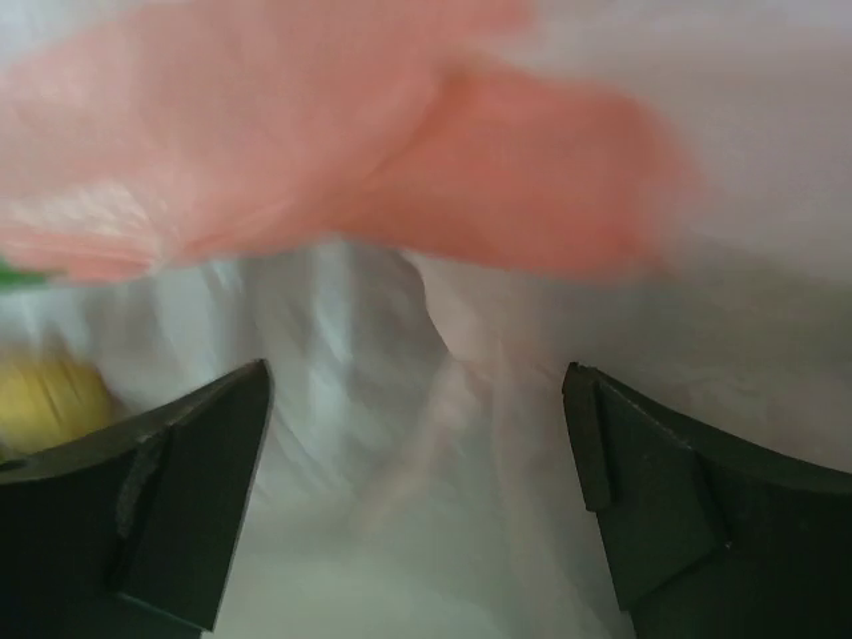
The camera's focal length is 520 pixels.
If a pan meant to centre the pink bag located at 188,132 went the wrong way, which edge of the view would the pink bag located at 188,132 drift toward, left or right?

left

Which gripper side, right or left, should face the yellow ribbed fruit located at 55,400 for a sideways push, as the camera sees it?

left

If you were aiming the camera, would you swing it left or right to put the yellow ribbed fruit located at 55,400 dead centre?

left

